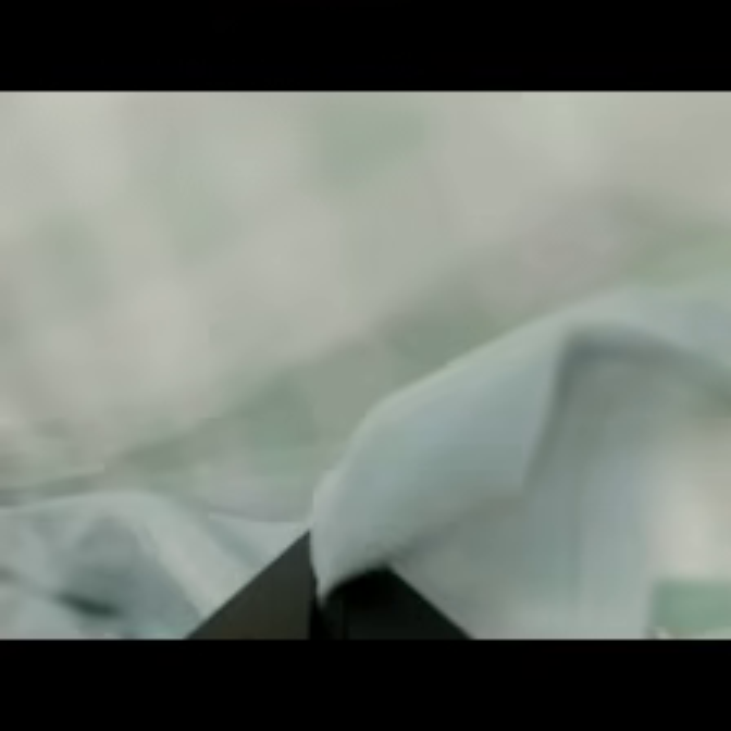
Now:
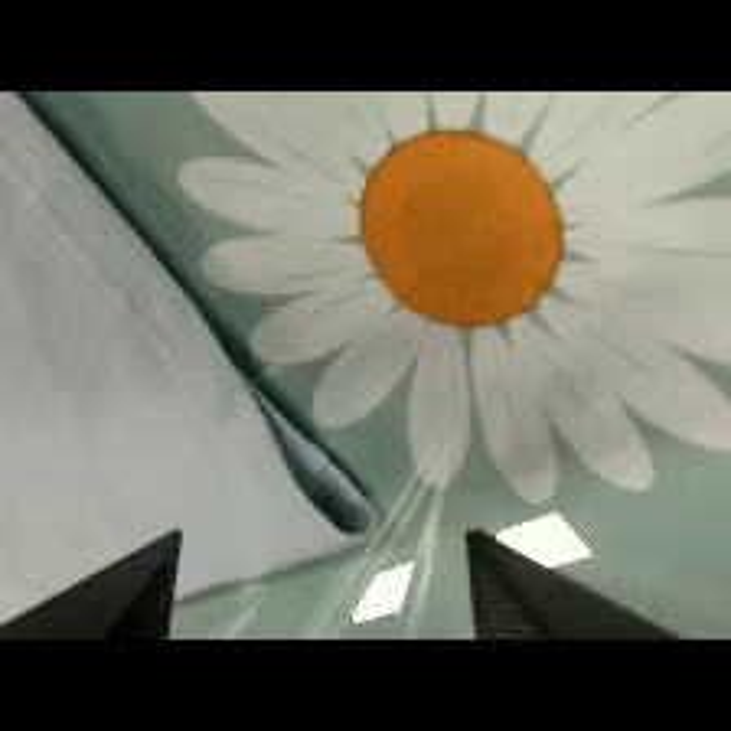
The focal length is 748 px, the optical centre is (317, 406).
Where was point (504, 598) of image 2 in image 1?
on the gripper
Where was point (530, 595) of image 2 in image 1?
on the gripper
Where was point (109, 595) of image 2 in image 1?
on the gripper
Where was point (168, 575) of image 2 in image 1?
on the gripper
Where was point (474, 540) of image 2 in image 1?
on the gripper
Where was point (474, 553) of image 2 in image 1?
on the gripper
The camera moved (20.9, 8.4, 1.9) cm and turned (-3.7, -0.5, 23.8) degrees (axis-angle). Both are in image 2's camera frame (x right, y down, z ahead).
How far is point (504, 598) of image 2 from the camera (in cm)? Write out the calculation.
In image 1: it moves with the camera, so can't triangulate
Depth by eye ≈ 16.8 cm
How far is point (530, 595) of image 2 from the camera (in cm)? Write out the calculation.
In image 1: it moves with the camera, so can't triangulate
Depth by eye ≈ 15.4 cm
